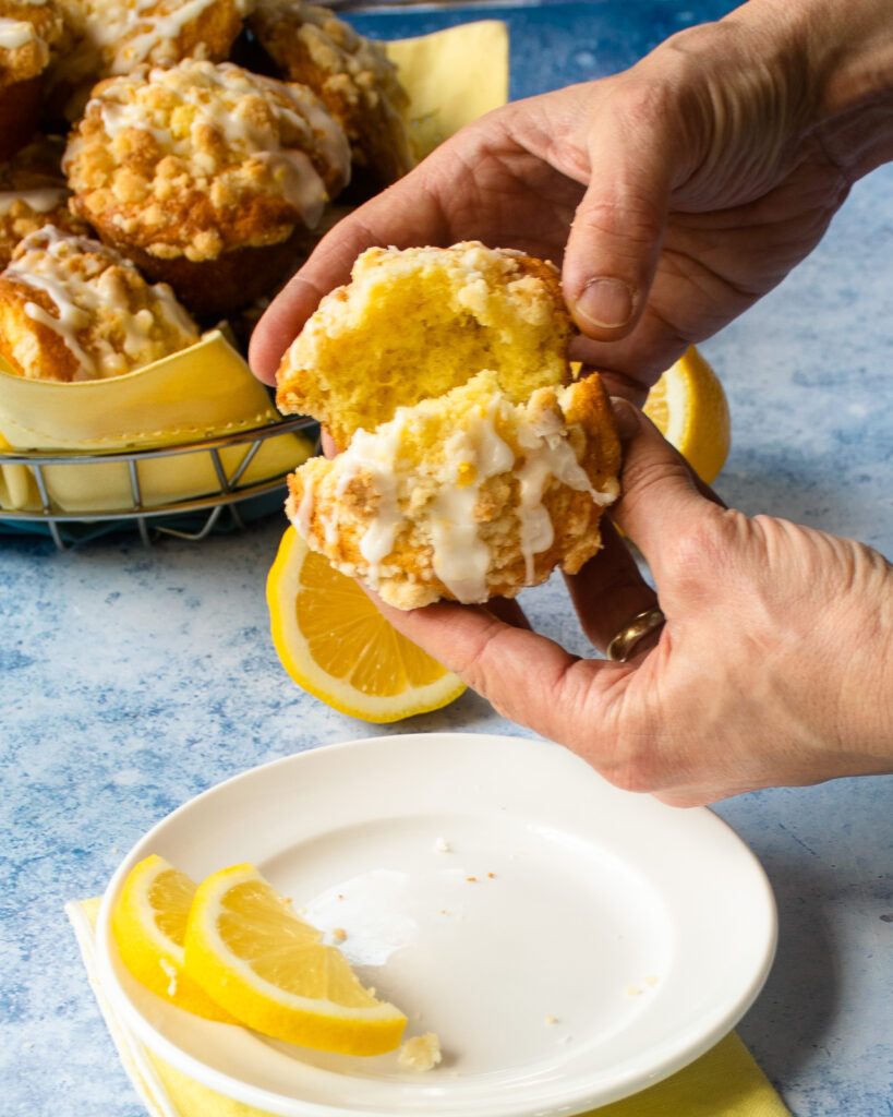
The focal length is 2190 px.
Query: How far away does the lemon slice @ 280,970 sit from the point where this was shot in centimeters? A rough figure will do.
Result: approximately 48 cm
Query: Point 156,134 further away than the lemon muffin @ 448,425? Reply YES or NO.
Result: YES
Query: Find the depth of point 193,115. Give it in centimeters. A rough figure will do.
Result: approximately 64 cm
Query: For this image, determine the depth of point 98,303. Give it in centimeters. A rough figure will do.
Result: approximately 63 cm
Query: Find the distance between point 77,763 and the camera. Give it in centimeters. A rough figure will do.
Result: approximately 58 cm
